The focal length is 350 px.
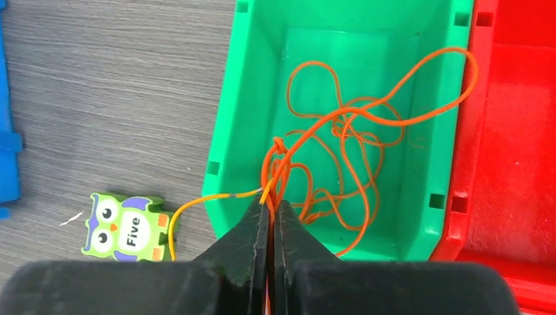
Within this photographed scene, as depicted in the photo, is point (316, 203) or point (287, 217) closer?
point (287, 217)

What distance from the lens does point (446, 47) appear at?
0.558ft

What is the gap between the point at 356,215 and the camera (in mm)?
240

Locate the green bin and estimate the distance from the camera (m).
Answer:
(237, 94), 0.186 m

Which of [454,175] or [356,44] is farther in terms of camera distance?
[356,44]

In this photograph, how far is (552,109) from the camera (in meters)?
0.226

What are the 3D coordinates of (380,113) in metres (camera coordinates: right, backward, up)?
(0.072, -0.245, 0.031)

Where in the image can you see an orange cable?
(279, 154)

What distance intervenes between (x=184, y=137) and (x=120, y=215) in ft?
0.250

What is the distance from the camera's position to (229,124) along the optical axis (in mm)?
185

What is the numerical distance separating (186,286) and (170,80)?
10.72 inches

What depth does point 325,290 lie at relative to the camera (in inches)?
1.29

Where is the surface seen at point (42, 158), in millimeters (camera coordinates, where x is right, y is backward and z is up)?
(-205, -298, -1)

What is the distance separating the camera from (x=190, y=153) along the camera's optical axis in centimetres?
27.3

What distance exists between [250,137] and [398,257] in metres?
0.113

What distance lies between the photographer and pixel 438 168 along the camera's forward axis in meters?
0.164

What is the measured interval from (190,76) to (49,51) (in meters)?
0.140

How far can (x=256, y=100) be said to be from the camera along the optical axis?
0.728 ft

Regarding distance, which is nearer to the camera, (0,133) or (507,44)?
(507,44)
